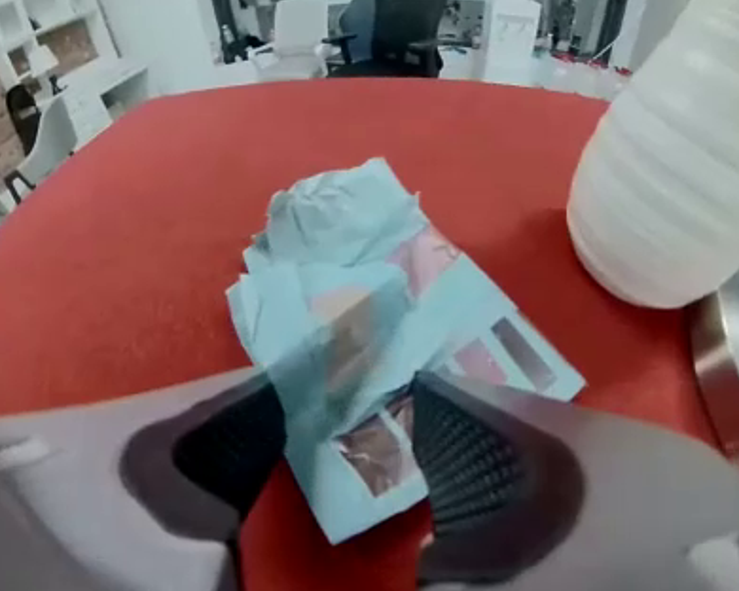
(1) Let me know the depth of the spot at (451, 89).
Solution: about 11.1 inches
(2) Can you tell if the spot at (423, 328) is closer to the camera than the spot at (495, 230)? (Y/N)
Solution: Y
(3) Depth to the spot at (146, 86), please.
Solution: about 65.0 inches
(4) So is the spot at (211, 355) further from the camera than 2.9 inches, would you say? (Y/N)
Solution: Y
